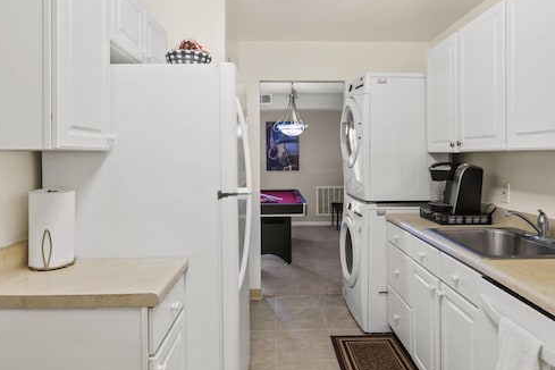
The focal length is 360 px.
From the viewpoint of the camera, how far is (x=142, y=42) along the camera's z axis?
2.01 meters

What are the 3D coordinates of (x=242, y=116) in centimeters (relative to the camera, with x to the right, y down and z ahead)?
(-18, -35, 179)

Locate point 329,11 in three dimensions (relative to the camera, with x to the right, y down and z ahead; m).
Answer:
(0.43, -1.44, 2.87)

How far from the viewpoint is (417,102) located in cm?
278

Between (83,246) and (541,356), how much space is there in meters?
1.79

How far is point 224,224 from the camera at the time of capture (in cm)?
167

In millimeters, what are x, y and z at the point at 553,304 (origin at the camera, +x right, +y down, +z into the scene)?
(836, 360, 1091)

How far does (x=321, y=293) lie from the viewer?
377cm

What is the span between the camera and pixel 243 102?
264 cm

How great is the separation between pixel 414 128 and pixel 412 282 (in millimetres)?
1193

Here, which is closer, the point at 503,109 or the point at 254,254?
the point at 503,109

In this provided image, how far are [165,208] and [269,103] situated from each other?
5.25 metres

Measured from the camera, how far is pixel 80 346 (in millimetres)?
1241

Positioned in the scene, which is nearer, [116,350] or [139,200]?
[116,350]

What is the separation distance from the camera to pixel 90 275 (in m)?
1.43

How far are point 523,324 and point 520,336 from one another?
50mm

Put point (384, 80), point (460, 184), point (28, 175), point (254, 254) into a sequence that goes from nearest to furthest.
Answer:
point (28, 175) < point (460, 184) < point (384, 80) < point (254, 254)

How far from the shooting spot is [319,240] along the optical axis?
20.4 ft

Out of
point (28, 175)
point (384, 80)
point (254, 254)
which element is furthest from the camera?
point (254, 254)

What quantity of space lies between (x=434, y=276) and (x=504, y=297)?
0.64 m

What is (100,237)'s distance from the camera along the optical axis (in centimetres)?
164

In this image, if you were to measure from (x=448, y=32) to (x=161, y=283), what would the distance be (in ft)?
11.1

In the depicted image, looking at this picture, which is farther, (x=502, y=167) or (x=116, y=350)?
(x=502, y=167)
